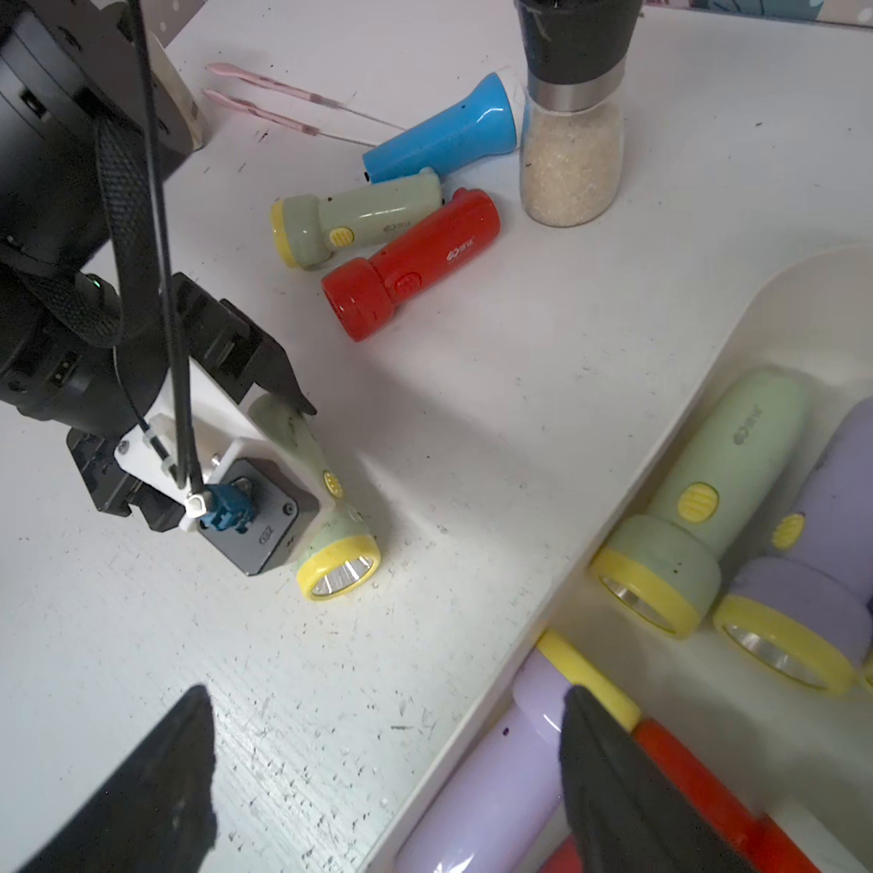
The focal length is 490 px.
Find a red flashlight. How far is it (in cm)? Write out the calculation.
Position in the image: (418, 258)
Edge pixels: (336, 314), (493, 202)
Size in the image = sqrt((493 - 336)**2 + (314 - 202)**2) = 193 px
Physical size ~ 12.1 cm
Depth = focal length * physical size / size in the image = 490 * 12.1 / 193 = 30.7 cm
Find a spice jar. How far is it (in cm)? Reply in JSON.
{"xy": [568, 166], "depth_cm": 28.9}
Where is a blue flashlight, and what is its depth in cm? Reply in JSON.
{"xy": [441, 136], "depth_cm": 34.2}
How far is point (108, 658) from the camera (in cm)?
30.9
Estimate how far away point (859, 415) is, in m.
0.211
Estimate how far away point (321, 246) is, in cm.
34.9
